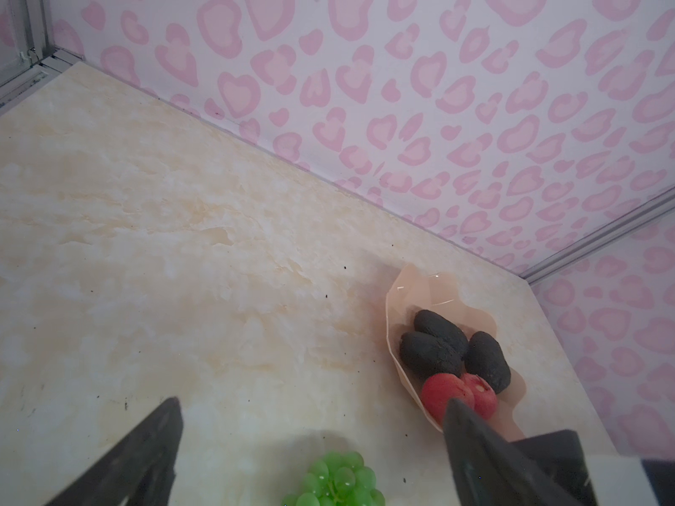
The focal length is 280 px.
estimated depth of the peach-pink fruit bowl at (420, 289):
0.48 m
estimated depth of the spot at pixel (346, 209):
0.57 m
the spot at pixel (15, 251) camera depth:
0.23 m
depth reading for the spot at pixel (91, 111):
0.36 m
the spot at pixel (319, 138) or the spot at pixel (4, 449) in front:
the spot at pixel (4, 449)
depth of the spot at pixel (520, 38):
0.47 m
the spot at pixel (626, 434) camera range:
0.66 m
